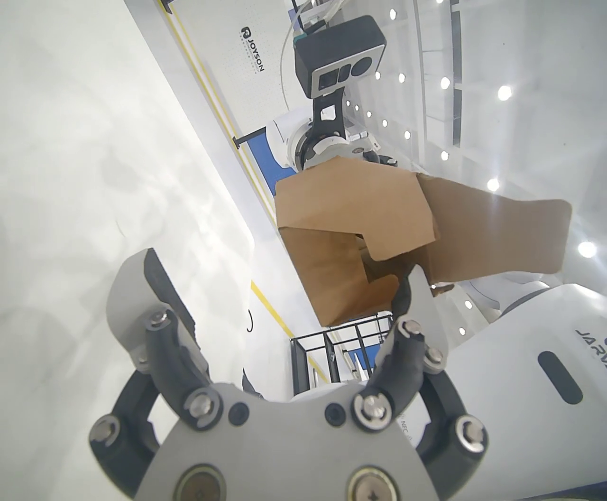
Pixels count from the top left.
Question: Which is more close to camera, the point at (457, 32) or the point at (83, 336)?
Answer: the point at (83, 336)

Question: what is distance of the point at (247, 168) to the camera
Answer: 119.6 in

Question: I'm wondering how far the point at (286, 218) is from the point at (479, 82).
Answer: 200.1 in

Question: Is the distance from the camera to the point at (170, 158) greater than the distance to the point at (479, 82)? Yes or no?
Answer: no

Question: Depth estimate for the point at (286, 218), please.
Answer: 5.2 in

Question: What's the distance from my viewpoint to the point at (148, 353)?
Answer: 2.6 in

Question: How far is the point at (83, 336) located from the point at (247, 168)?
Answer: 123.7 in

